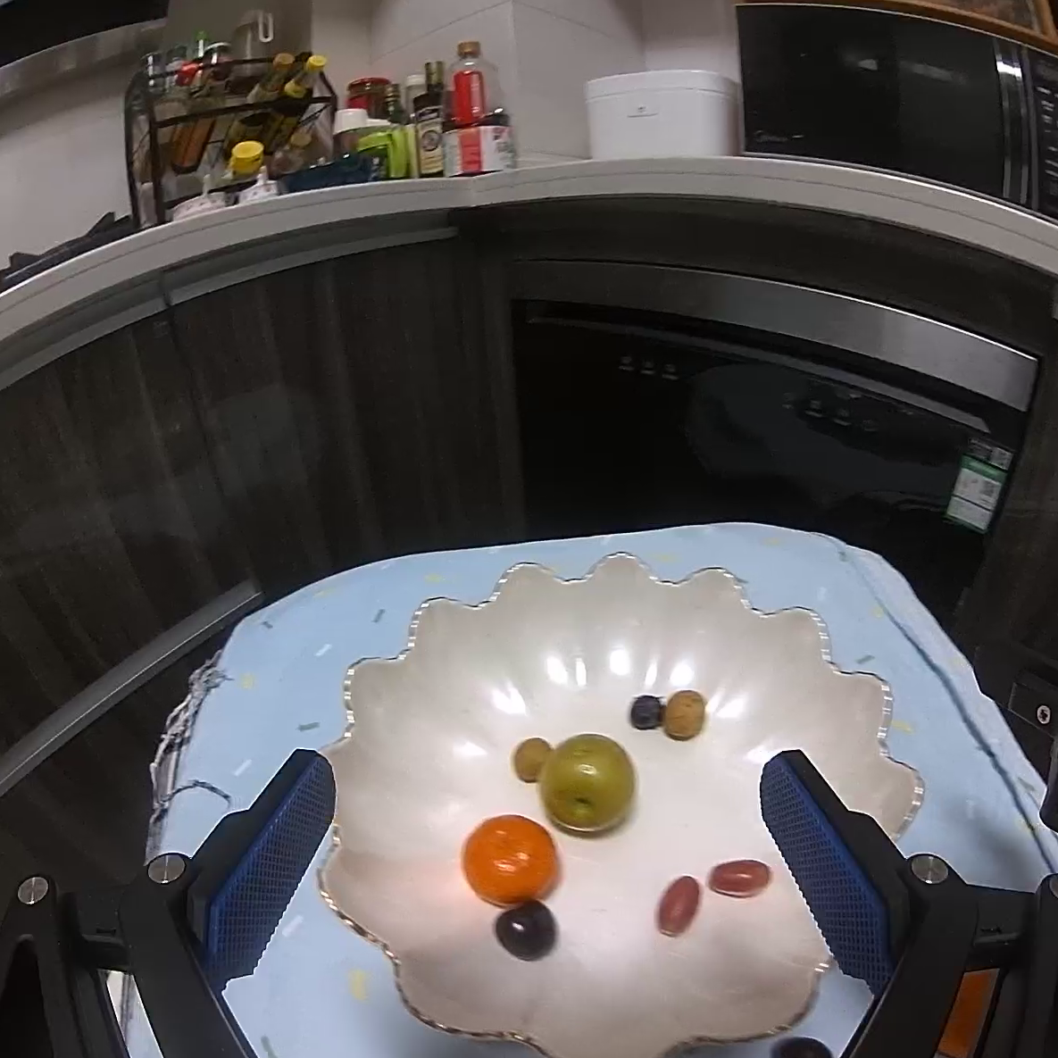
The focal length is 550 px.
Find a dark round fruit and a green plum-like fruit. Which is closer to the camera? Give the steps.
Dark round fruit: pixel (526, 931), depth ≈ 20.4 cm
Green plum-like fruit: pixel (586, 782), depth ≈ 24.3 cm
Compare the depths: 20.4 < 24.3
Closer: dark round fruit
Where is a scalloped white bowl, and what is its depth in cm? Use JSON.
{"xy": [555, 657], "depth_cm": 33.7}
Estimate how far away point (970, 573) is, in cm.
40.8
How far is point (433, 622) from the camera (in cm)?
31.2
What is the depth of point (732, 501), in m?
0.57
